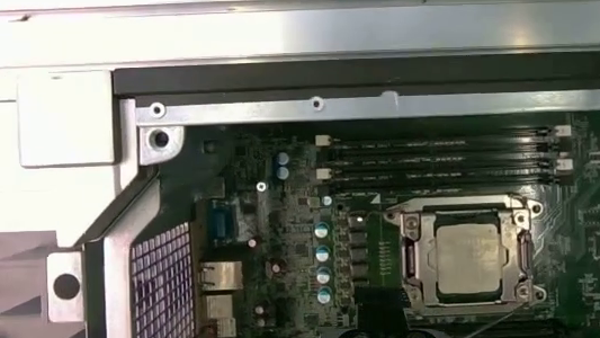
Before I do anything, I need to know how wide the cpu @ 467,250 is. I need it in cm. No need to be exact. 4cm.
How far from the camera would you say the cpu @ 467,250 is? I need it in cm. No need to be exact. 28cm.
